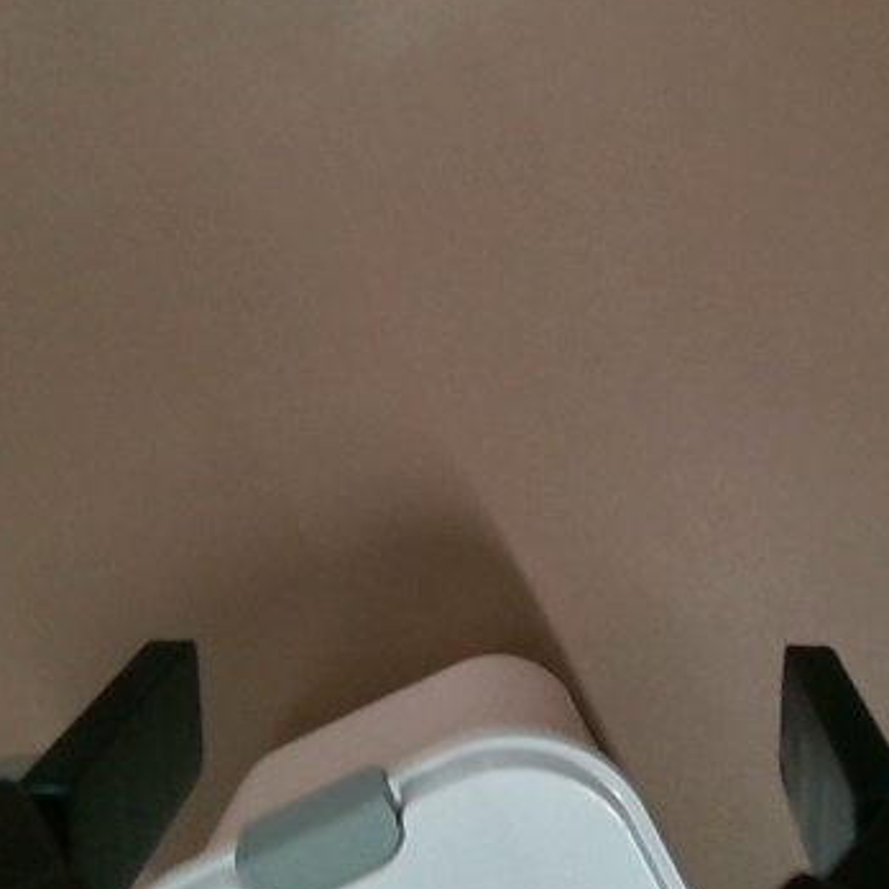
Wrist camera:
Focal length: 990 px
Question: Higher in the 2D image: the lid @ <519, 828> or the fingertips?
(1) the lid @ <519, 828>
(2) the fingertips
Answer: 2

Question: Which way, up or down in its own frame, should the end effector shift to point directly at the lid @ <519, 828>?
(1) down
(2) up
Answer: 1

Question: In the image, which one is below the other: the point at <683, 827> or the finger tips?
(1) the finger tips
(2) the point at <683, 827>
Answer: 2

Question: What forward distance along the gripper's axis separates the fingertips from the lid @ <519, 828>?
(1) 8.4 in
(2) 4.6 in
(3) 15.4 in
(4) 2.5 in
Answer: 1

